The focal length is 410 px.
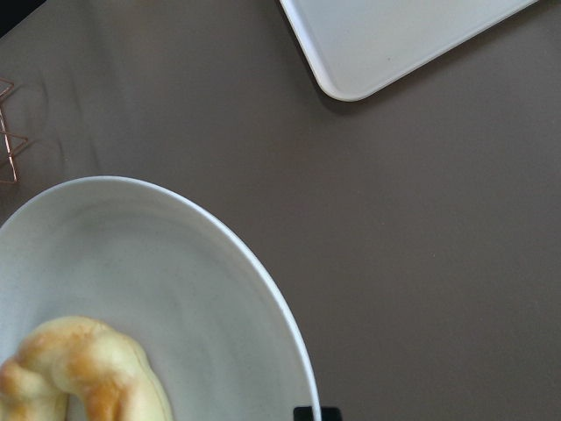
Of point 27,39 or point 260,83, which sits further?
point 27,39

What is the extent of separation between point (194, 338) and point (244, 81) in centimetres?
30.0

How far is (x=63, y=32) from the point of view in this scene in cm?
52.9

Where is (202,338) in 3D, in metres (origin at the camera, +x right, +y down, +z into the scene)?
(-0.036, 0.059, 0.185)

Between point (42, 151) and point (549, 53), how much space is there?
565mm

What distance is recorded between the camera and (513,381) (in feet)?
1.013

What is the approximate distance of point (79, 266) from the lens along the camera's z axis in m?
0.204

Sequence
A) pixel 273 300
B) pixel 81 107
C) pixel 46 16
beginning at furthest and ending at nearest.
pixel 46 16 → pixel 81 107 → pixel 273 300

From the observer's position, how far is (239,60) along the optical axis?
0.422m

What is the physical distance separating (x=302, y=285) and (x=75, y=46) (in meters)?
0.421

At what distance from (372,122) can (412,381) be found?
22.4 cm

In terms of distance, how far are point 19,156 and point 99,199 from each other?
45.5 cm

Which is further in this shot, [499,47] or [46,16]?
[46,16]

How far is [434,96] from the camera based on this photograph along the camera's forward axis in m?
0.345

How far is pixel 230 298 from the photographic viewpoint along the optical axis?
0.577ft

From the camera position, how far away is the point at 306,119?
0.389 meters

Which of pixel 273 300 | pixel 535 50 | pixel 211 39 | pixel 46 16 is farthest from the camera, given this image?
pixel 46 16

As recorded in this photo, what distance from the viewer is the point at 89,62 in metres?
0.506

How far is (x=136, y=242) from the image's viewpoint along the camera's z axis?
7.56 inches

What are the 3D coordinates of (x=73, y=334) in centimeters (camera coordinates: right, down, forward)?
(-10.0, 6.0, 19.4)

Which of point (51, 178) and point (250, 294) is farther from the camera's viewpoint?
point (51, 178)

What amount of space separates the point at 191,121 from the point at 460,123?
0.269 m

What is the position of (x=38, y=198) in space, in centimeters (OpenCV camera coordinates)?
(-11.3, -0.5, 18.8)
